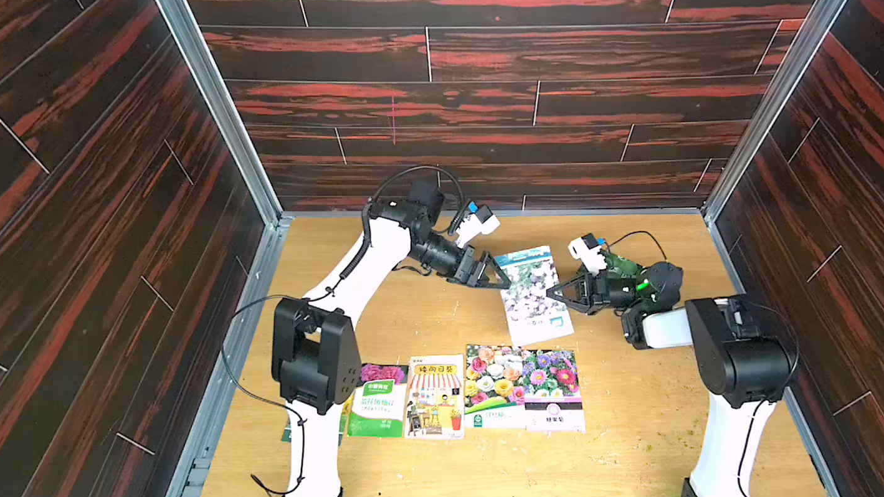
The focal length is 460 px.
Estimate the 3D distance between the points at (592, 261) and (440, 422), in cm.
42.4
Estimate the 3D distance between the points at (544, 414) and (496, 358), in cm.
14.7
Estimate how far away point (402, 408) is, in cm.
89.2
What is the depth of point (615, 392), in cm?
92.2
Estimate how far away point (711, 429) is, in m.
0.615
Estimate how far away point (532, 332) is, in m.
0.823
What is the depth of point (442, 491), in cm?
80.9
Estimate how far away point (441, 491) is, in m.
0.806
